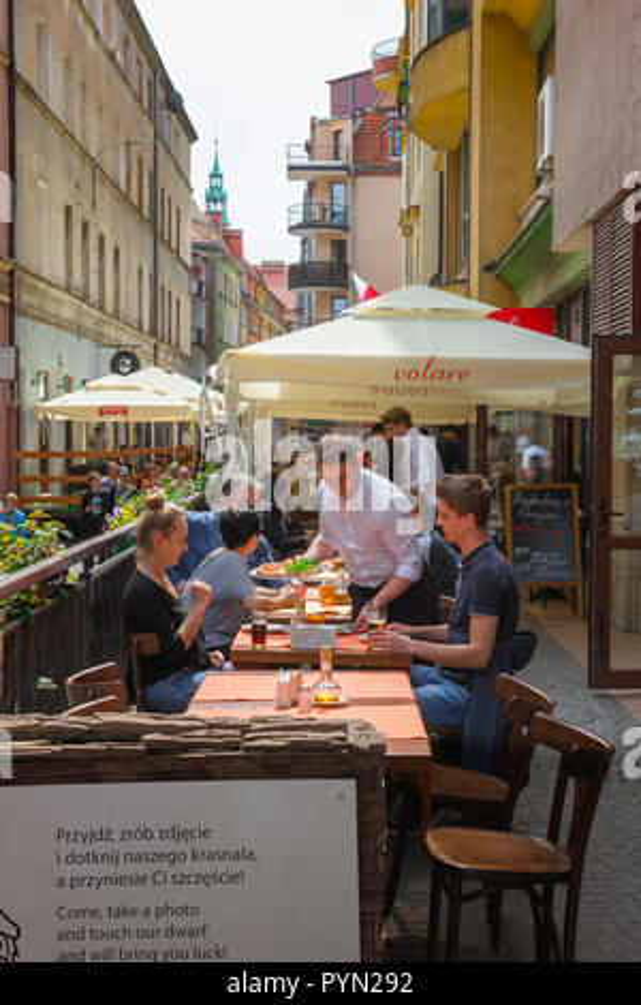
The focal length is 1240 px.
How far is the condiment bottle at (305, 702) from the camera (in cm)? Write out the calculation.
Edge pixels: (305, 687), (304, 715)
Physical size ≈ 10.2 cm
Apparent size = √((305 - 304)² + (715 - 687)²) = 28 px
Depth = focal length × physical size / apparent size = 1240 × 10.2 / 28 = 451.7 cm
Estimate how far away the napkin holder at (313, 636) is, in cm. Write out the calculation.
Edge pixels: (289, 636), (336, 639)
Physical size ≈ 22.0 cm
Apparent size = √((336 - 289)² + (639 - 636)²) = 47 px
Depth = focal length × physical size / apparent size = 1240 × 22.0 / 47 = 580.4 cm
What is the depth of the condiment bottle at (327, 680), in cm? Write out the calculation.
Edge pixels: (327, 646), (327, 707)
Physical size ≈ 22.6 cm
Apparent size = 707 - 646 = 61 px
Depth = focal length × physical size / apparent size = 1240 × 22.6 / 61 = 459.4 cm
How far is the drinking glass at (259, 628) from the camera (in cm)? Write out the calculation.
Edge pixels: (259, 613), (259, 648)
Physical size ≈ 16.8 cm
Apparent size = 648 - 613 = 35 px
Depth = focal length × physical size / apparent size = 1240 × 16.8 / 35 = 595.2 cm
